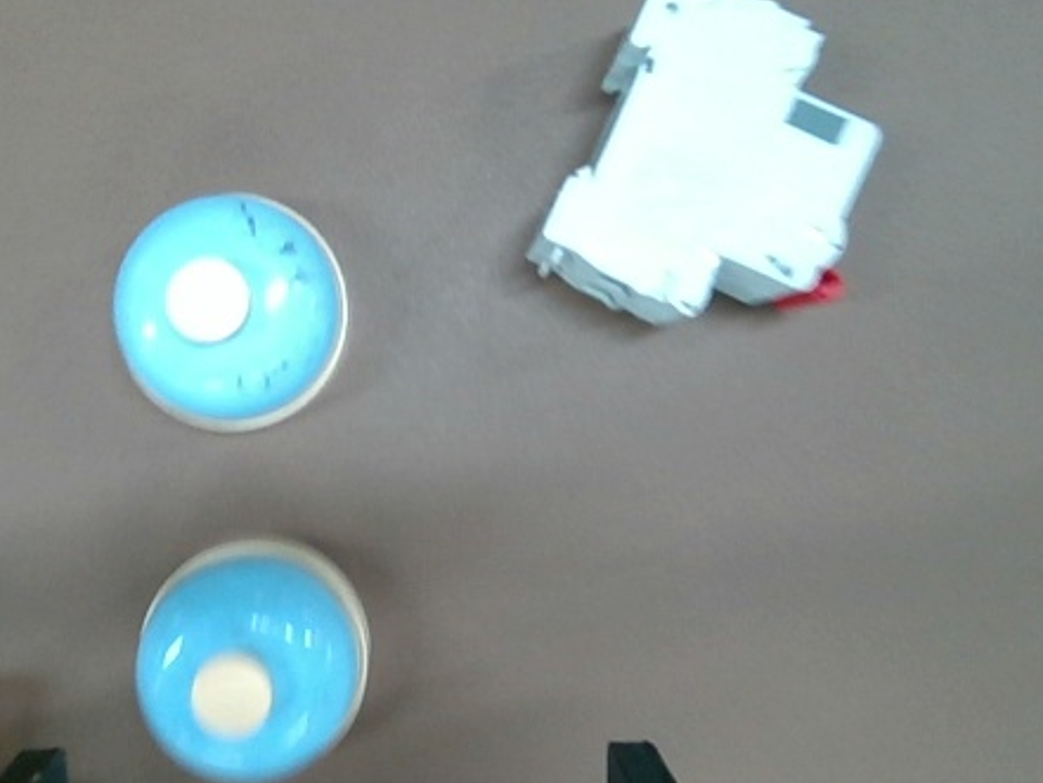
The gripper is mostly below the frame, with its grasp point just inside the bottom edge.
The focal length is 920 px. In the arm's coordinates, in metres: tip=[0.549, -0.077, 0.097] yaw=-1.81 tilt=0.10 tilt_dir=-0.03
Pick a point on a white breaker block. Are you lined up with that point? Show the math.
White breaker block: at (720, 183)
Where the gripper would land: (359, 649)
Gap right in the picture ≈ 0.091 m
Gap up in the picture ≈ 0.117 m
Picture right, in the arm's axes = (cos(yaw), sin(yaw)) = (cos(-1.81), sin(-1.81)) = (-0.237, -0.972)
Picture up, in the arm's axes = (-sin(yaw), cos(yaw)) = (0.972, -0.237)
Move = gap right × picture right + gap up × picture up = 0.091 × (-0.237, -0.972) + 0.117 × (0.972, -0.237) = (0.092, -0.116) m
Goal = tip + move = (0.549, -0.077) + (0.092, -0.116) = (0.641, -0.193) m
Distance to move = √(0.092² + (-0.116)²) = 0.148 m
Lined up (within 0.02 m)? 0.148 ≥ 0.02, so no
